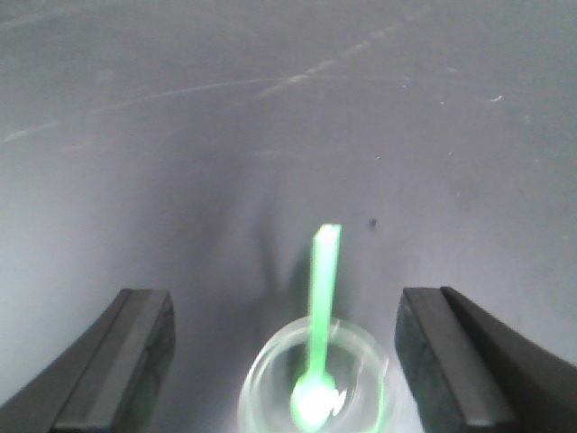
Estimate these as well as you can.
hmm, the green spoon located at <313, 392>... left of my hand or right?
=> I'd say right.
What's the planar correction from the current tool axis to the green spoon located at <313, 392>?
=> Move the gripper 0.4 inches right and 2.9 inches down.
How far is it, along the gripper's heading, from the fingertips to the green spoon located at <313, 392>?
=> Still 1.8 inches.
